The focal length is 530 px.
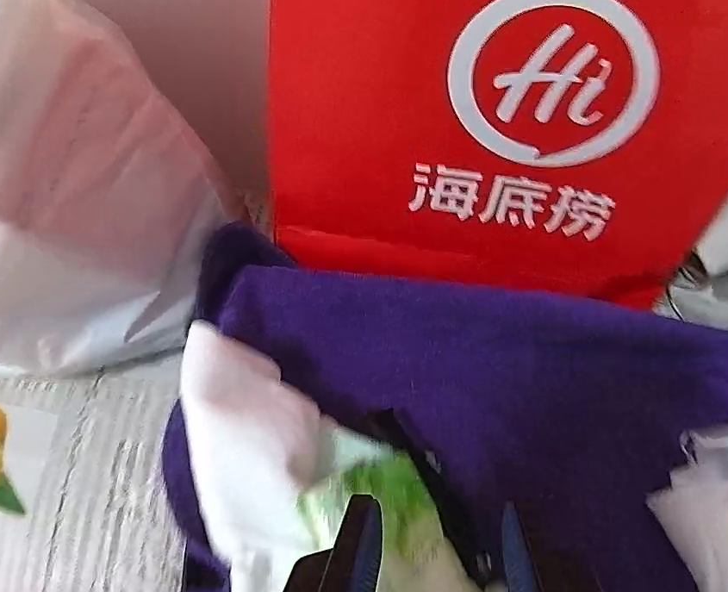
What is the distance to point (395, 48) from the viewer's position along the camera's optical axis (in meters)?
0.189

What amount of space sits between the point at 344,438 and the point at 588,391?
143 mm

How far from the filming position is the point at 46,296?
192mm

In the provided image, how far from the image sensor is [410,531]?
17.4cm

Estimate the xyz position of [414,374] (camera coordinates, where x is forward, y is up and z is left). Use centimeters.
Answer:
(26.6, -4.0, -2.6)

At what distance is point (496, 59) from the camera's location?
0.187 meters

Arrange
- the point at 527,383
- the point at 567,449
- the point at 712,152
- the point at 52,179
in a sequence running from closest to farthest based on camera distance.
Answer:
the point at 52,179 → the point at 712,152 → the point at 567,449 → the point at 527,383

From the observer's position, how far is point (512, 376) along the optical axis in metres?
0.272

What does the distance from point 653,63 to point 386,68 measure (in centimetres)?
10.7

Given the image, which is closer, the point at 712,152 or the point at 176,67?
the point at 712,152

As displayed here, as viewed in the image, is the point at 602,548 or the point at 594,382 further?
the point at 594,382

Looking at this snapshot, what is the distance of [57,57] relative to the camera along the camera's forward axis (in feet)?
0.481

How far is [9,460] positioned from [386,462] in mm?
193

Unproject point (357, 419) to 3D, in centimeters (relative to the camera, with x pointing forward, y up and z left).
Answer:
(24.1, -5.7, 0.4)

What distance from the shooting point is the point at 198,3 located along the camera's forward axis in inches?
10.15

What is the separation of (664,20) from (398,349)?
19.8 centimetres

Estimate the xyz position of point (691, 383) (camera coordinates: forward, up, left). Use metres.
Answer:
(0.276, -0.048, -0.199)

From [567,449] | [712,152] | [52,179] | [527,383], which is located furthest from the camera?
[527,383]

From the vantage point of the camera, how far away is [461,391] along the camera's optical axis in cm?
26.4

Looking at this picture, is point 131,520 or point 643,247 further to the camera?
point 643,247

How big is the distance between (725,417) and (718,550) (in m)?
0.094

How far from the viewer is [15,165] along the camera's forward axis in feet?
0.473

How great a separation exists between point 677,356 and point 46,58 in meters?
0.345
